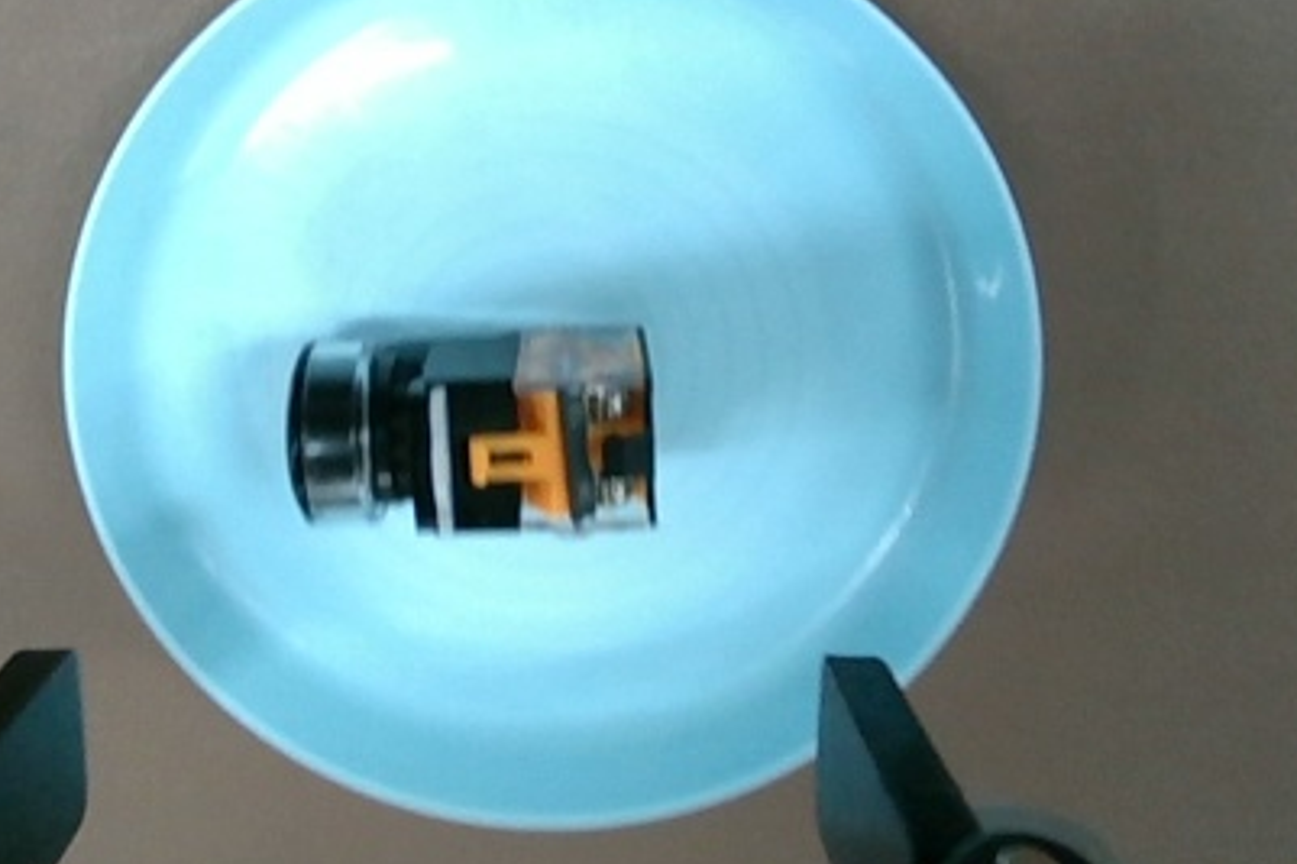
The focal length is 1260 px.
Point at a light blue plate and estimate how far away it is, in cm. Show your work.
Position in the image: (528, 105)
Edges: (66, 360), (1039, 360)
Apparent size = 1039 - 66 = 973 px
Physical size: about 18.4 cm
Distance = focal length * physical size / apparent size = 1260 * 18.4 / 973 = 23.8 cm
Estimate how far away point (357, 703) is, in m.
0.263
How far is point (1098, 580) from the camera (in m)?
0.262
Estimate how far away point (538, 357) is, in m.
0.232
